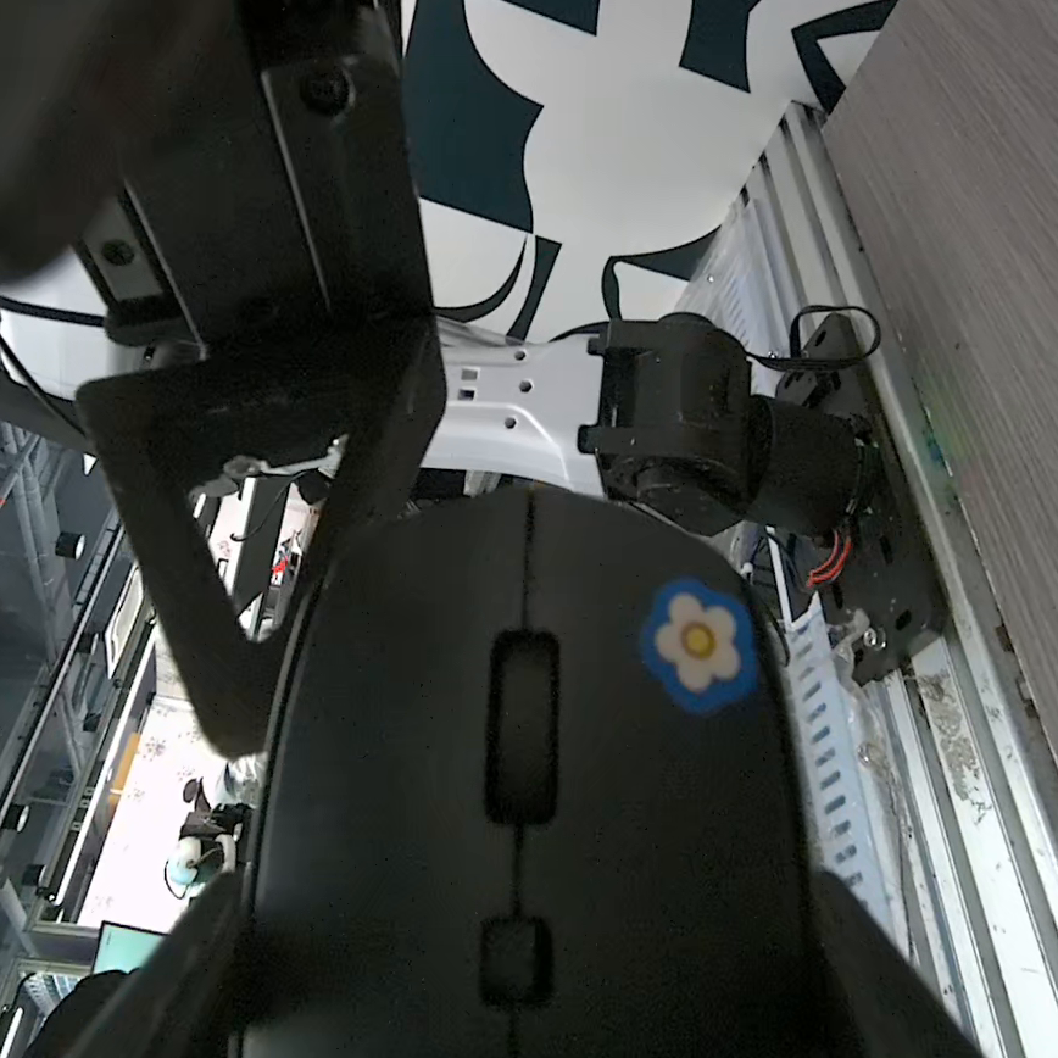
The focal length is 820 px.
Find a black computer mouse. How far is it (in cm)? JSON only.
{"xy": [525, 824], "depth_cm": 7.9}
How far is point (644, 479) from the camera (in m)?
0.384
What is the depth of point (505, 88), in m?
0.615
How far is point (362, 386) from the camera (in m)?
0.149
